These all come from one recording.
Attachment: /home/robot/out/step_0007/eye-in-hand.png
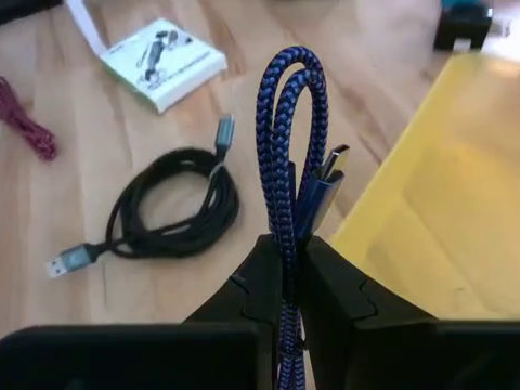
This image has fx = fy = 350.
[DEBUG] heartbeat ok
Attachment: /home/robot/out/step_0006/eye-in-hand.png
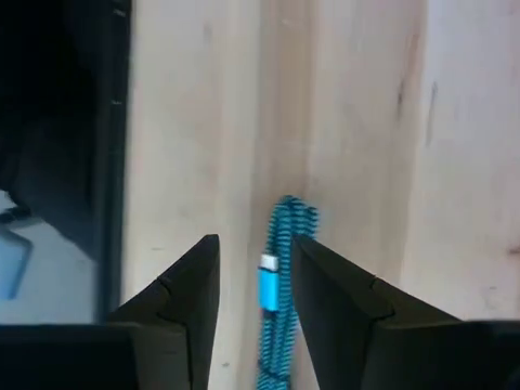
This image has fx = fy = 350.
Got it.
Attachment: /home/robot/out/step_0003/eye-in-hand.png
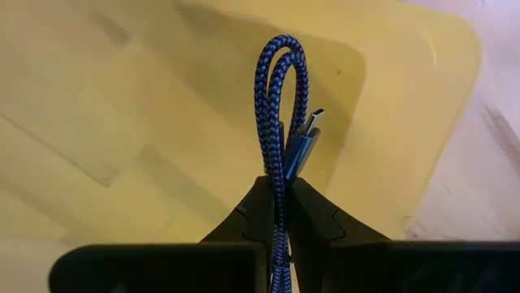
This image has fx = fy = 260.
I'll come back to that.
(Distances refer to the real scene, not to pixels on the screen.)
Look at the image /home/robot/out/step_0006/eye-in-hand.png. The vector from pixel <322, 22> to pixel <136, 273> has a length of 0.16 m.
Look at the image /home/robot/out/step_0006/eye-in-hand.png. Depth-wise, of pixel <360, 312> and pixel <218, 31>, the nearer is pixel <360, 312>.
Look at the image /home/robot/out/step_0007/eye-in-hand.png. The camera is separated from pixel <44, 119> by 0.35 m.
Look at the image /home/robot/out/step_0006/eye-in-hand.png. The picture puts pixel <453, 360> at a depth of 0.05 m.
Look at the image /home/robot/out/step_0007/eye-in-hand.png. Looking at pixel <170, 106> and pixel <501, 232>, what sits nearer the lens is pixel <501, 232>.
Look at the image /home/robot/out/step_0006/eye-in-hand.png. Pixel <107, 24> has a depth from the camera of 0.17 m.
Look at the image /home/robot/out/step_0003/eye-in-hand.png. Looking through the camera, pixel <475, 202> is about 0.21 m away.
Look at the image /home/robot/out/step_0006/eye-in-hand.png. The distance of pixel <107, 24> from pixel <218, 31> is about 0.06 m.
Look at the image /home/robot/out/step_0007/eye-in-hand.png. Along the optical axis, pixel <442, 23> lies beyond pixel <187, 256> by 0.06 m.
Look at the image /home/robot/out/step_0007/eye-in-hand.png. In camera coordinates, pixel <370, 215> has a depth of 0.24 m.
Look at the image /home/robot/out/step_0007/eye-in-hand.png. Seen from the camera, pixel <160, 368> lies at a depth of 0.03 m.
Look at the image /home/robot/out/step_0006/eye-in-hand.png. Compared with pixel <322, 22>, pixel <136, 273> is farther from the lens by 0.03 m.
